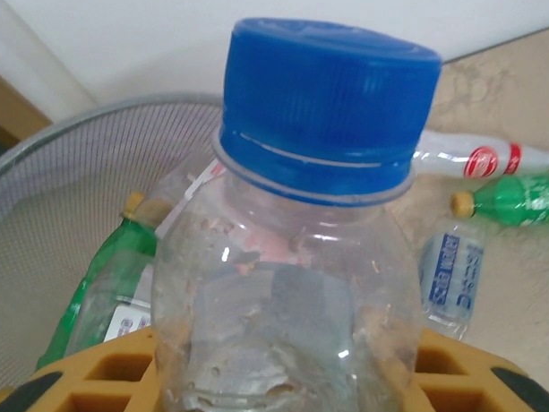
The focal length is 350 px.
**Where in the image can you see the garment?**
no garment visible

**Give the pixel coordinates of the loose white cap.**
no loose white cap visible

